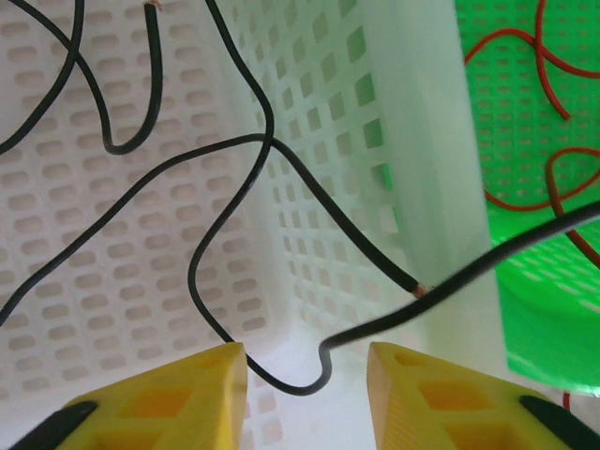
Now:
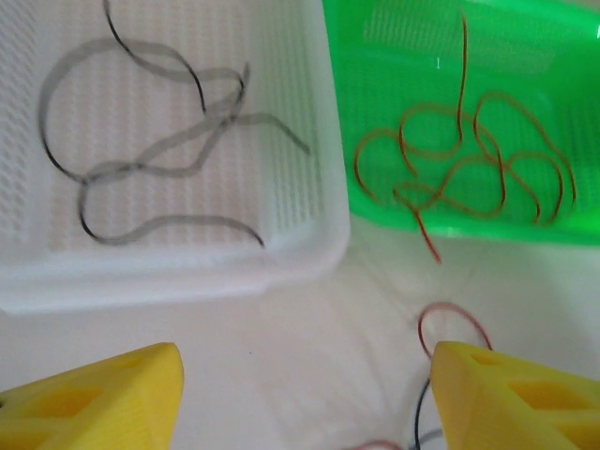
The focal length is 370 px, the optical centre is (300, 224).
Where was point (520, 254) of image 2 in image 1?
out of view
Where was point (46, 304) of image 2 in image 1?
out of view
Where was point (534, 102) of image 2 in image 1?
out of view
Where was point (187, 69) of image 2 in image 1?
out of view
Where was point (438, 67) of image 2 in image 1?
out of view
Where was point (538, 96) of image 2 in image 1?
out of view
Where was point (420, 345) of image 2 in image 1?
hidden
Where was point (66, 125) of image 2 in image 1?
out of view
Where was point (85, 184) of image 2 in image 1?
out of view
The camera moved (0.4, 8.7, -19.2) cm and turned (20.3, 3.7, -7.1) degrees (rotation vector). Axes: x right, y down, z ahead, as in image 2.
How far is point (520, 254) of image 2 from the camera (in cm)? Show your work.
Same point in image 1: out of view, so can't triangulate
Depth ≈ 41.3 cm
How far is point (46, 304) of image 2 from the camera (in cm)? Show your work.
Same point in image 1: out of view, so can't triangulate
Depth ≈ 19.8 cm
